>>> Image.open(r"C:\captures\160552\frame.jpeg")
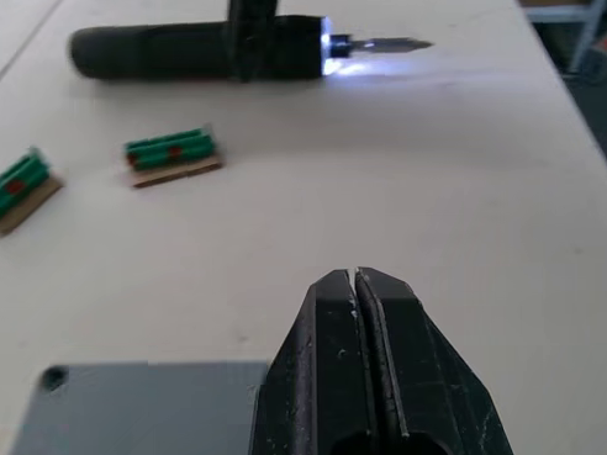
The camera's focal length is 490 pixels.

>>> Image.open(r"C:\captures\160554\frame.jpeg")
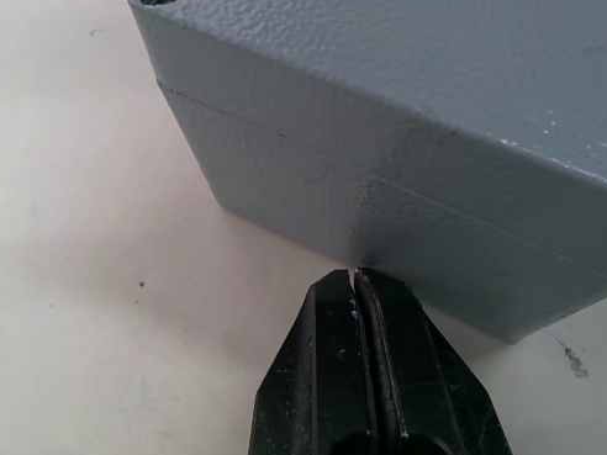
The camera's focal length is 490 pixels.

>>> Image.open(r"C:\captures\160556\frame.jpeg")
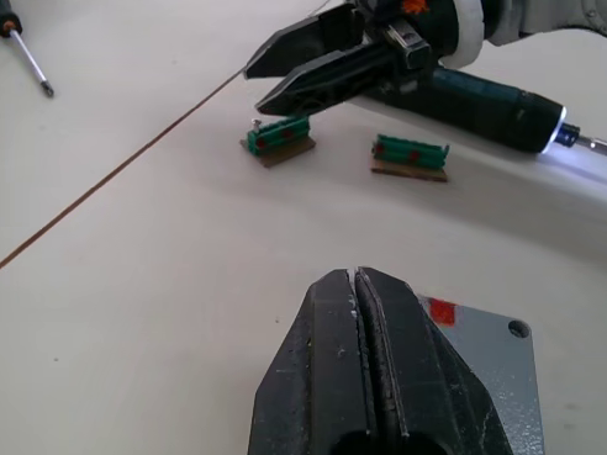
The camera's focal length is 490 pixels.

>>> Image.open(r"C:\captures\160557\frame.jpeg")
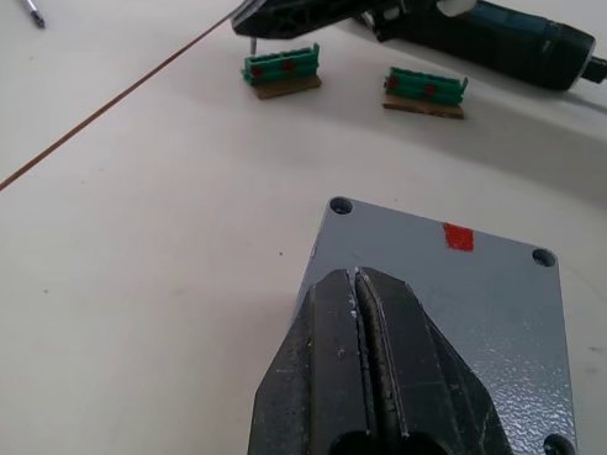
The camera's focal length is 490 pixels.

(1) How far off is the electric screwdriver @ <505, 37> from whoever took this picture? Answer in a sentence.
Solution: The camera sees the electric screwdriver @ <505, 37> at a depth of 32 centimetres.
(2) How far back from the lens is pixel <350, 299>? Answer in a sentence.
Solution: Seen from the camera, pixel <350, 299> lies at a depth of 8 centimetres.
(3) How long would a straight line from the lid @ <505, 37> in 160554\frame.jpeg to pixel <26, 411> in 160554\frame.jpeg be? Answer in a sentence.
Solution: The lid @ <505, 37> in 160554\frame.jpeg and pixel <26, 411> in 160554\frame.jpeg are 11 centimetres apart.
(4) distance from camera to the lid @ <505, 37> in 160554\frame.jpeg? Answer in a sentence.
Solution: The range from the camera to the lid @ <505, 37> in 160554\frame.jpeg is 6 centimetres.
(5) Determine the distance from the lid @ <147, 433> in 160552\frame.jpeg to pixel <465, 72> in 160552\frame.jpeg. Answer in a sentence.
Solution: Taking depth into account, the lid @ <147, 433> in 160552\frame.jpeg and pixel <465, 72> in 160552\frame.jpeg are 30 centimetres apart.
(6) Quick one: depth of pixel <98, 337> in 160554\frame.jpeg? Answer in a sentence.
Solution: The range from the camera to pixel <98, 337> in 160554\frame.jpeg is 10 centimetres.
